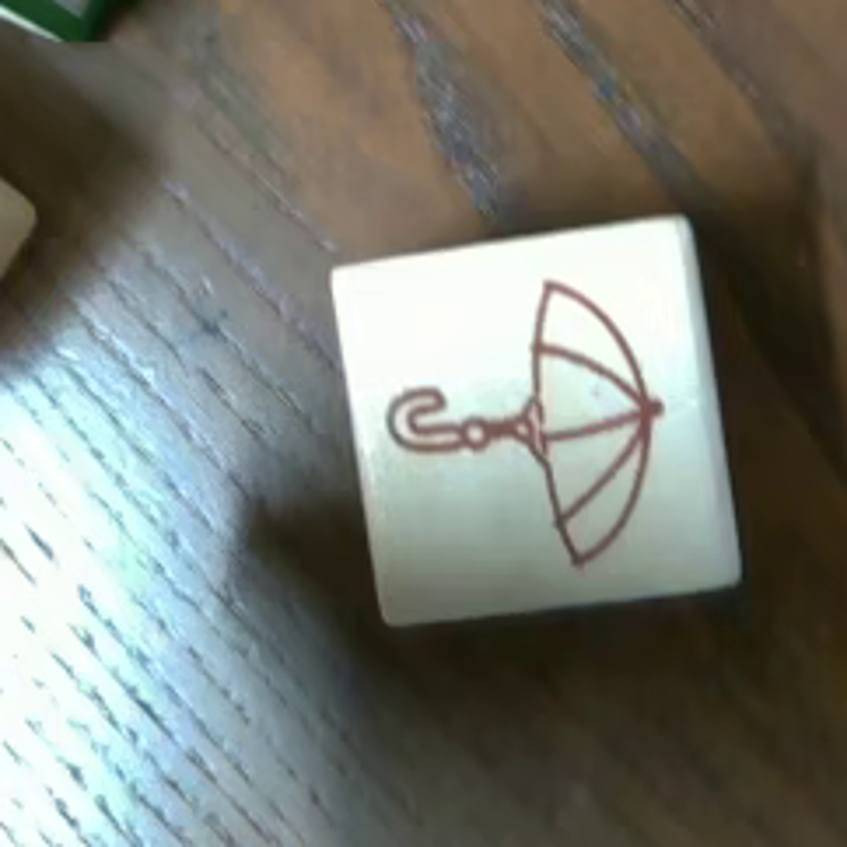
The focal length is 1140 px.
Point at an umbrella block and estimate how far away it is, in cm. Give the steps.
Location: (523, 341)
Endpoints: (510, 243), (563, 607)
Size in the image = sqrt((563 - 510)**2 + (607 - 243)**2) = 368 px
Physical size ~ 3.0 cm
Depth = focal length * physical size / size in the image = 1140 * 3.0 / 368 = 9.3 cm
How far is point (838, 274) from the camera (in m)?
0.12
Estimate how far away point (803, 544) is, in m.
0.12
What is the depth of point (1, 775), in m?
0.13
